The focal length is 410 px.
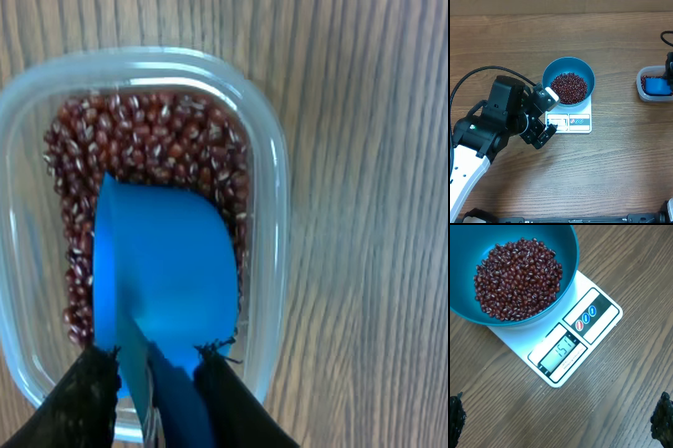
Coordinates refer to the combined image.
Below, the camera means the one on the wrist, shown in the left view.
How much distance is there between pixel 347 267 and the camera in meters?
0.226

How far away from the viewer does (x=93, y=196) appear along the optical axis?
185mm

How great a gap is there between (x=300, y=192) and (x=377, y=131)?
45mm

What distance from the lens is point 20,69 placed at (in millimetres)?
200

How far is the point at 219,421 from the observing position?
0.067m

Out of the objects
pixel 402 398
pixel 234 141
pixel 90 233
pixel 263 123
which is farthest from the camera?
pixel 402 398

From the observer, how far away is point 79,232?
0.197 meters

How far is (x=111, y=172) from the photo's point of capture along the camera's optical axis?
0.178 metres

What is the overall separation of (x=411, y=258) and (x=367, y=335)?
49 mm

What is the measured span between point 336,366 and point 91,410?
205 millimetres

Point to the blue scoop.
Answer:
[164,272]

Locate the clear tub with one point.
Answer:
[3, 248]

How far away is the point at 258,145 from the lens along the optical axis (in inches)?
5.62

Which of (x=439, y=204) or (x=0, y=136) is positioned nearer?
(x=0, y=136)

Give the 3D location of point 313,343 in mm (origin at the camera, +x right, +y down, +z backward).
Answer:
(49, 68, -239)

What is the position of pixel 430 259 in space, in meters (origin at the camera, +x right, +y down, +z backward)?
(0.103, 0.018, -0.223)

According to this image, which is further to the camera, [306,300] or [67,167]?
[306,300]

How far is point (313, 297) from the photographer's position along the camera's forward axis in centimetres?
23.1

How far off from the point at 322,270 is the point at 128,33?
15.8cm
